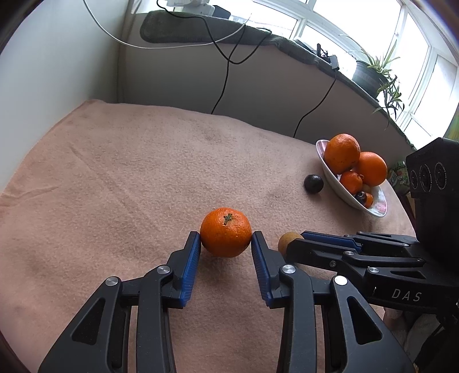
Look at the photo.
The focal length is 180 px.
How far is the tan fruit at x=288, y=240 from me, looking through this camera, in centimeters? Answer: 13.6 centimeters
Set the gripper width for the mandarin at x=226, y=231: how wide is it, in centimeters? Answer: 3.6 centimeters
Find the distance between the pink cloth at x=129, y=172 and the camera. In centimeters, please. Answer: 15.9 centimeters
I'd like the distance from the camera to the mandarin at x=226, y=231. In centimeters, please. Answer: 11.0 centimeters
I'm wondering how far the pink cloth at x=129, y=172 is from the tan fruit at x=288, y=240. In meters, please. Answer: 0.163 meters
